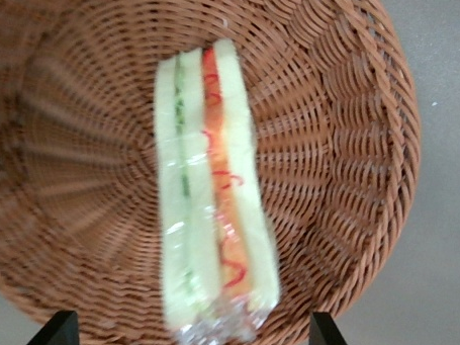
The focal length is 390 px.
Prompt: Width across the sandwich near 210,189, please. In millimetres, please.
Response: 48mm

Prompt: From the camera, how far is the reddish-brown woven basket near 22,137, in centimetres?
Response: 27.2cm

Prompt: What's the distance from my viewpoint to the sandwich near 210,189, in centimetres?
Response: 18.5cm

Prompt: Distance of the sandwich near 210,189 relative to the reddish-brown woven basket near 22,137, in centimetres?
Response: 16.4cm

